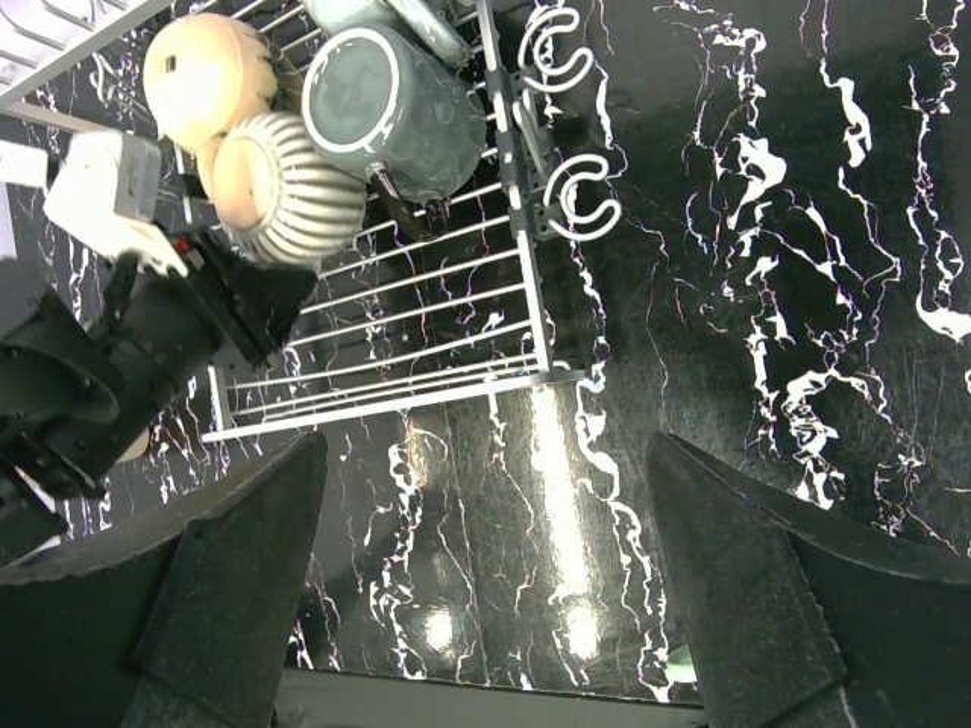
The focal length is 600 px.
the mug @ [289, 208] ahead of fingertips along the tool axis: 24.3 cm
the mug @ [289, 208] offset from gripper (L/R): left 12.7 cm
